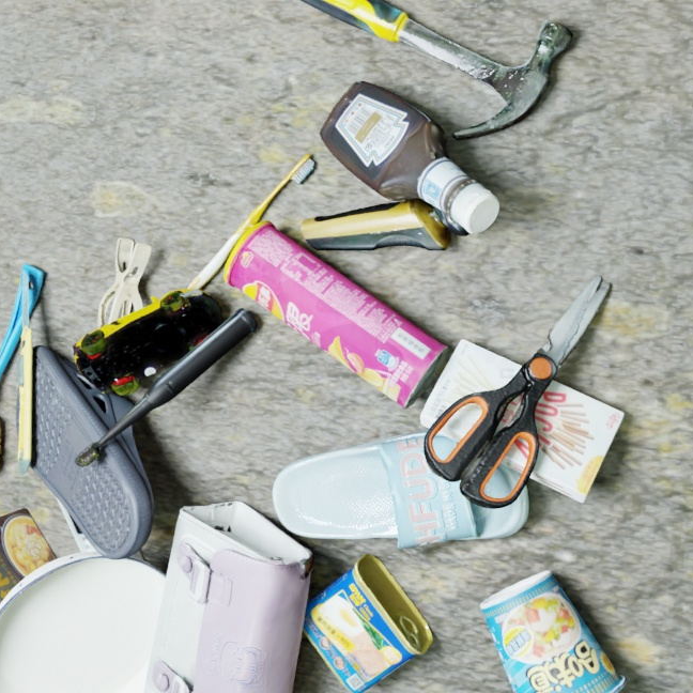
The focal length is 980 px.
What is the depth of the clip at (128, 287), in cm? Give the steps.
Edges: (127, 237), (102, 325)
Actual size across the view ~ 9.2 cm
Size in pixels = sqrt((127 - 102)**2 + (325 - 237)**2) = 91 px
Distance from the camera = focal length * actual size / size in pixels = 980 * 9.2 / 91 = 99.1 cm
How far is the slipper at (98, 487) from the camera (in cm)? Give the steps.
Edges: (56, 353), (106, 557)
Actual size across the view ~ 21.0 cm
Size in pixels = sqrt((106 - 56)**2 + (557 - 353)**2) = 210 px
Distance from the camera = focal length * actual size / size in pixels = 980 * 21.0 / 210 = 98.0 cm
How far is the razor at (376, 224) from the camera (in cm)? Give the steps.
Edges: (301, 226), (447, 227)
Actual size across the view ~ 13.3 cm
Size in pixels = sqrt((447 - 301)**2 + (227 - 226)**2) = 146 px
Distance from the camera = focal length * actual size / size in pixels = 980 * 13.3 / 146 = 89.3 cm
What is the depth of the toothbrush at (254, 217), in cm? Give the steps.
Edges: (313, 157), (188, 291)
Actual size across the view ~ 17.9 cm
Size in pixels = sqrt((313 - 188)**2 + (291 - 157)**2) = 183 px
Distance from the camera = focal length * actual size / size in pixels = 980 * 17.9 / 183 = 95.9 cm
